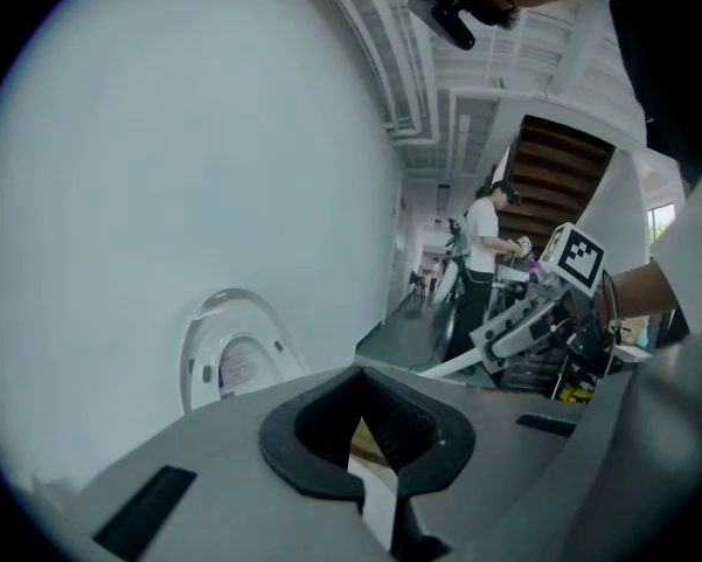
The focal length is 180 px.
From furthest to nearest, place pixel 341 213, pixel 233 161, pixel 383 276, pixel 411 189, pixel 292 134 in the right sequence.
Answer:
pixel 411 189, pixel 383 276, pixel 341 213, pixel 292 134, pixel 233 161

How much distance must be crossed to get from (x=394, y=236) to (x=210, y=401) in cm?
227.9

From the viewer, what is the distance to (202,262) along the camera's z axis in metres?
0.410

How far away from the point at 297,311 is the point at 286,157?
668 mm

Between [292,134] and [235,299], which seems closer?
[235,299]

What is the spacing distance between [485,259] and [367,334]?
4.319 feet

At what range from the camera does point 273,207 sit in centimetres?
60.2

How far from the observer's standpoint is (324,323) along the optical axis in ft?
3.424

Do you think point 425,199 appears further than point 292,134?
Yes

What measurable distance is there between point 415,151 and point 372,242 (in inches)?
64.69

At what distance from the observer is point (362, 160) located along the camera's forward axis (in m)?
1.162

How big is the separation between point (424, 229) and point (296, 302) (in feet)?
12.328

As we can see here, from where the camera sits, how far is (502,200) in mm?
1034

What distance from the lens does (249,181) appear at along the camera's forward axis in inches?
19.18

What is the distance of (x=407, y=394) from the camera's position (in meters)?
0.072

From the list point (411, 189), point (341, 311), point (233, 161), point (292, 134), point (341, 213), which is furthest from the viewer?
point (411, 189)

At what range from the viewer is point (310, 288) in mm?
879

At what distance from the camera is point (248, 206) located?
50.8cm

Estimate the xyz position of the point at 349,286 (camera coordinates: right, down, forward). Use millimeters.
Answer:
(-8, 43, 1293)

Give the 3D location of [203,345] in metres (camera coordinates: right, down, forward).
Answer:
(-0.357, 0.155, 0.346)

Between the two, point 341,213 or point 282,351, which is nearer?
point 282,351

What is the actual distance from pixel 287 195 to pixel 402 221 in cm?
225.2

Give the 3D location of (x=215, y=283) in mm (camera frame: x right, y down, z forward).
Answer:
(-400, 7, 452)
